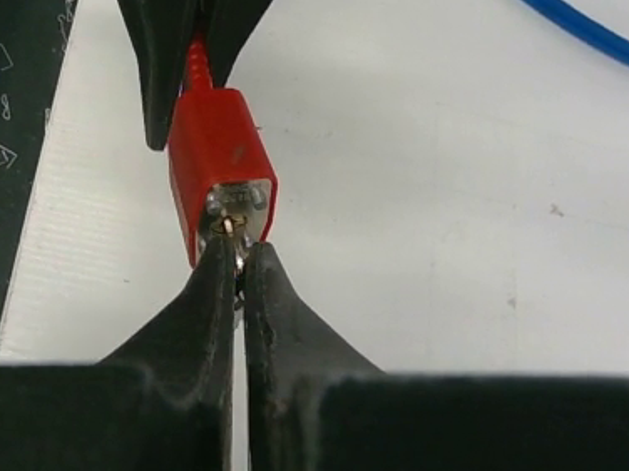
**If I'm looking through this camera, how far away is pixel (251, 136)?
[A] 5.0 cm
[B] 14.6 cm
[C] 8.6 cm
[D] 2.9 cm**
B

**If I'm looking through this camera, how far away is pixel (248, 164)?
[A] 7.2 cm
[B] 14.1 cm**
B

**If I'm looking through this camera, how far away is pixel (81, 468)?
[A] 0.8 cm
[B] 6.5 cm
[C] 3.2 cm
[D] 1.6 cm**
C

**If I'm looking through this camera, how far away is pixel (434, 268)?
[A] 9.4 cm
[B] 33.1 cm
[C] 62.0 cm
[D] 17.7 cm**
B

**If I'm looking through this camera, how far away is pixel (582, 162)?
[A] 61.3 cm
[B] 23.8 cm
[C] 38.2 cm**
C

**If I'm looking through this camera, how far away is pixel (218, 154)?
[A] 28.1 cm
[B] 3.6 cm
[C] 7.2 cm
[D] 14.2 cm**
D

